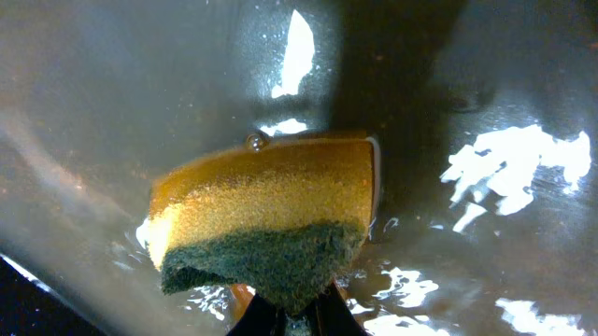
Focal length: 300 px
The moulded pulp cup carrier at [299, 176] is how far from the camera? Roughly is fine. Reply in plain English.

I can't see the moulded pulp cup carrier here.

Give me the range from the camera to the wet sponge at [266, 210]. Roughly is fine. Reply in plain English.

In camera coordinates, the wet sponge at [266, 210] has a depth of 7 cm.

